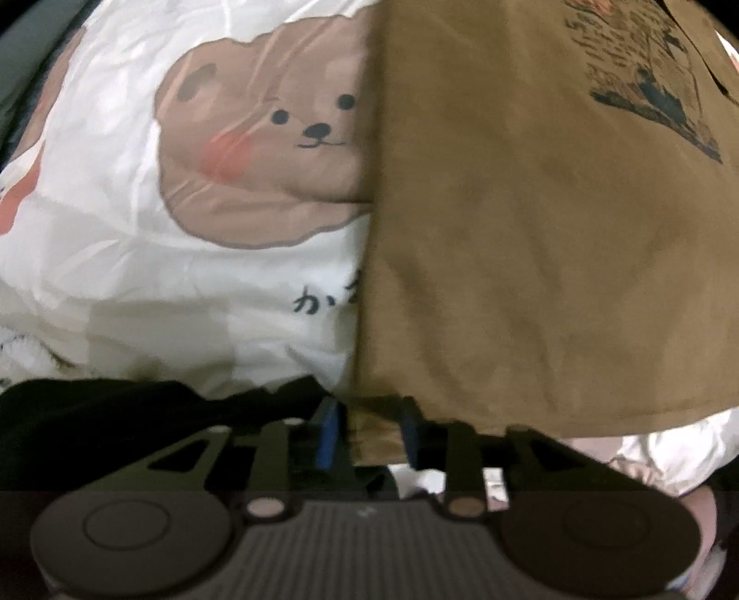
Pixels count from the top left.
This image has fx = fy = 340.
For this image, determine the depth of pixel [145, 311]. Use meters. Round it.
about 0.22 m
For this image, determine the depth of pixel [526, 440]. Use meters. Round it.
about 0.08 m
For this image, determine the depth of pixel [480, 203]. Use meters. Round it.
about 0.20 m
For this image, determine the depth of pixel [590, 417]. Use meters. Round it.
about 0.23 m
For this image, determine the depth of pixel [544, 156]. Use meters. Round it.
about 0.19 m
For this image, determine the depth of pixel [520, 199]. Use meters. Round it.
about 0.20 m
